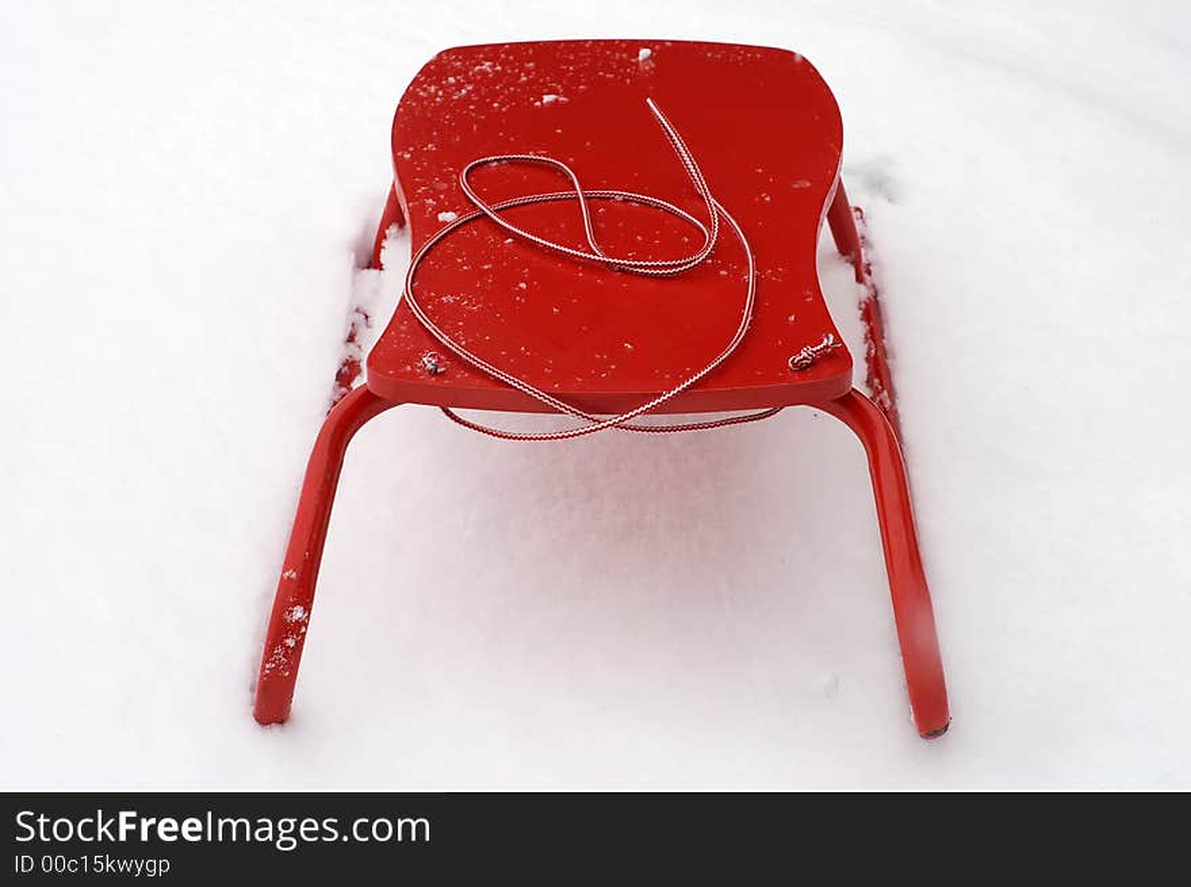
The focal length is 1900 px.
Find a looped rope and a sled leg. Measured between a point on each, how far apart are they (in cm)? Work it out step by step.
Looped rope: at (607, 262), depth ≈ 123.9 cm
Sled leg: at (900, 562), depth ≈ 116.6 cm
Gap in the image plane ≈ 26.3 cm
Depth gap = 123.9 - 116.6 = 7.3 cm
Straight-line distance = sqrt(gap in the image plane^2 + depth gap^2) = sqrt(26.3^2 + 7.3^2) = 27.3 cm
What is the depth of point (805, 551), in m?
1.30
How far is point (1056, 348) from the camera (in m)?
1.45
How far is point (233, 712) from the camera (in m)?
1.21
